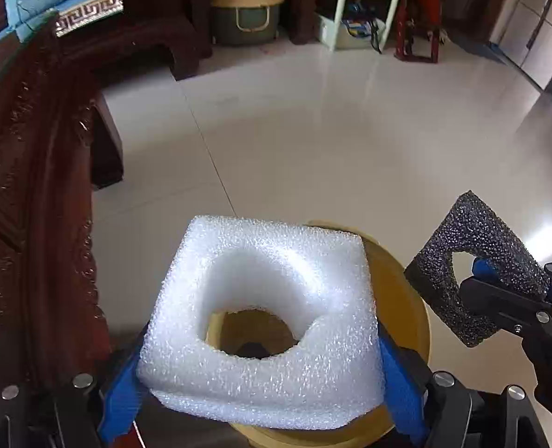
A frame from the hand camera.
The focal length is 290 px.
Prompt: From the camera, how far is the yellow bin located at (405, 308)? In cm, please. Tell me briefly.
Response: The depth of the yellow bin located at (405, 308) is 34 cm.

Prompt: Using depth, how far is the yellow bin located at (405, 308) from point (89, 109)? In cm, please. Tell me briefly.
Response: Measured in 3D, the distance from the yellow bin located at (405, 308) to point (89, 109) is 65 cm.

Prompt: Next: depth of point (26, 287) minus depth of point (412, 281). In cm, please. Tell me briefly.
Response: Point (26, 287) sits deeper in the scene than point (412, 281), by 3 cm.

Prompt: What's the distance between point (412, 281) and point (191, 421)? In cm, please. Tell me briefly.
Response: Point (412, 281) and point (191, 421) are 51 cm apart.

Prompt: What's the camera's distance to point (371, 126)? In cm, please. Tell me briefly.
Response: The range from the camera to point (371, 126) is 90 cm.

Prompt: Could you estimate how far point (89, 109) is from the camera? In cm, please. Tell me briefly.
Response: From where the picture was taken, point (89, 109) is about 45 cm away.

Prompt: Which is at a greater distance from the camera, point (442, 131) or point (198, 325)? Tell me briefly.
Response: Between point (442, 131) and point (198, 325), the greater distance from the camera belongs to point (442, 131).

